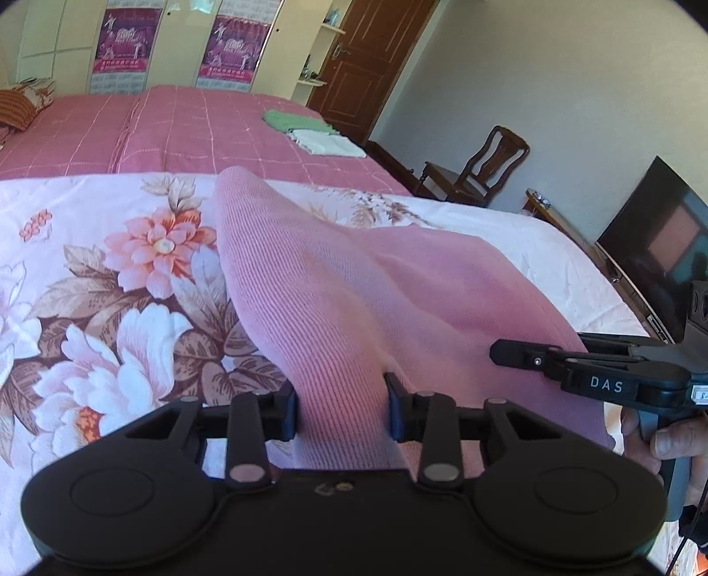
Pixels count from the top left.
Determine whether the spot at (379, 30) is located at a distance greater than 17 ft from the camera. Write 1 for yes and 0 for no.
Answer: 0
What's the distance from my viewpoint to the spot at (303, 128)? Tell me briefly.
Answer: Roughly 3.9 ft.
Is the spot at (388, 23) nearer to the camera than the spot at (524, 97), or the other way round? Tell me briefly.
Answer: Looks like the spot at (524, 97).
